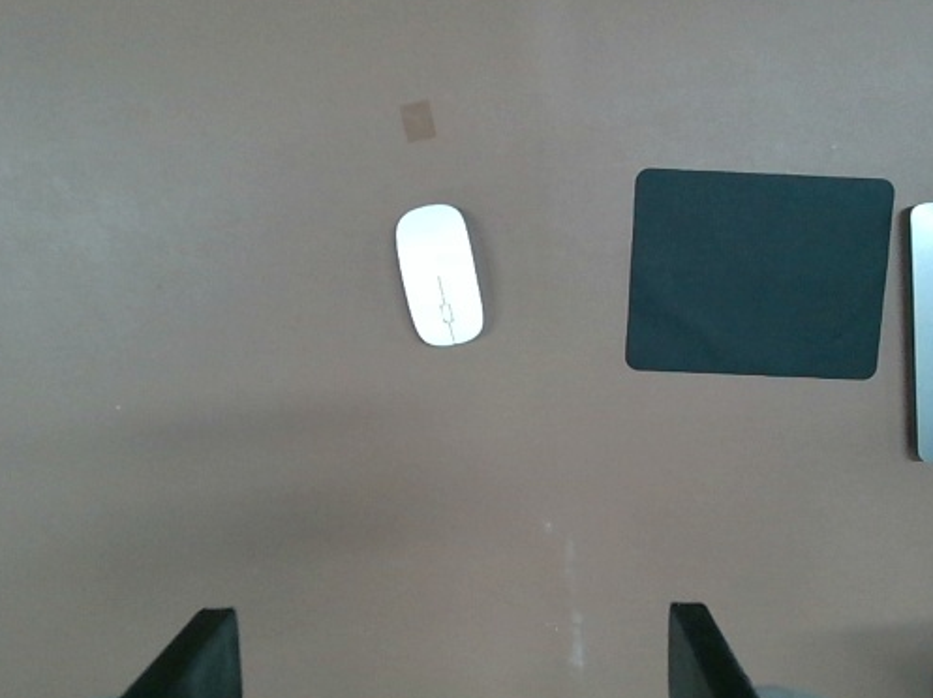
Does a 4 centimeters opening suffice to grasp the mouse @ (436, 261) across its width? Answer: no
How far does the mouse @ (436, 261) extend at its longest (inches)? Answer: 4.4 inches
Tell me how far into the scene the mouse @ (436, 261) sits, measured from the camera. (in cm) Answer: 57.7 centimeters
